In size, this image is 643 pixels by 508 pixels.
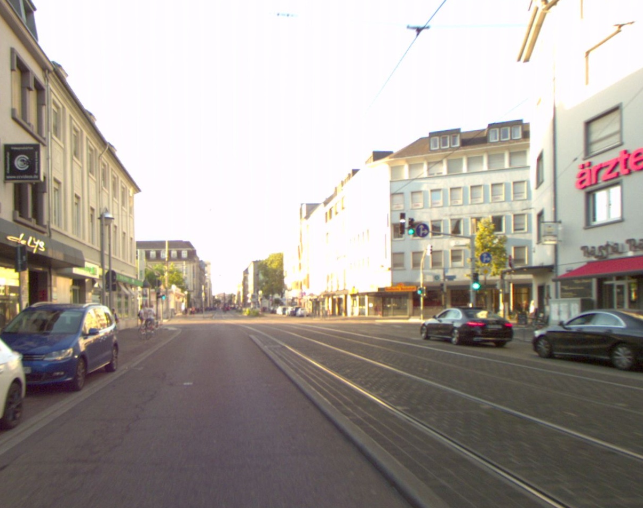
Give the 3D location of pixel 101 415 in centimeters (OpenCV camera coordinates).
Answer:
(-352, 256, 700)

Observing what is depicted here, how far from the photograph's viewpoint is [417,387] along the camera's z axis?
9.66 meters

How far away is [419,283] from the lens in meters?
52.4

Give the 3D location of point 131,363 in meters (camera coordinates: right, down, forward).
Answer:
(-5.87, 3.33, 13.78)

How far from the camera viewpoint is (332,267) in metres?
73.4

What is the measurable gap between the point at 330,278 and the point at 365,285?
19308 millimetres

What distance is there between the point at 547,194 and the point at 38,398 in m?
26.7

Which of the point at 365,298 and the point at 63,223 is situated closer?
the point at 63,223

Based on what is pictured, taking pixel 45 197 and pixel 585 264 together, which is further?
pixel 585 264

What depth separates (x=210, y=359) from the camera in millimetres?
14678

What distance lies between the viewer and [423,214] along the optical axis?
53.0 meters

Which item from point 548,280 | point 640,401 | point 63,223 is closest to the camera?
point 640,401

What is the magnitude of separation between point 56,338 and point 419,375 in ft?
25.4

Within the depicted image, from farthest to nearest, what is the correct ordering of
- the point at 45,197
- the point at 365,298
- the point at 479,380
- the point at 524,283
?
the point at 365,298
the point at 524,283
the point at 45,197
the point at 479,380

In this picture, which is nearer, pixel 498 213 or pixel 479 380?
pixel 479 380

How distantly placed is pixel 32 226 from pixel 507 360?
1605 centimetres

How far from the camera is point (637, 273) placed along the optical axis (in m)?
19.8

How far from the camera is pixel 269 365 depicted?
1298 centimetres

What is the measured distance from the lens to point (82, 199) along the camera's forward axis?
22757 millimetres

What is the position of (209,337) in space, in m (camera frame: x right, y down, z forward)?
(-5.92, 4.28, 24.16)

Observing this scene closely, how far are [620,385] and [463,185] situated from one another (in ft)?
144

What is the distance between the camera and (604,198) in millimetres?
24267

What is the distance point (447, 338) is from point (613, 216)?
9346mm
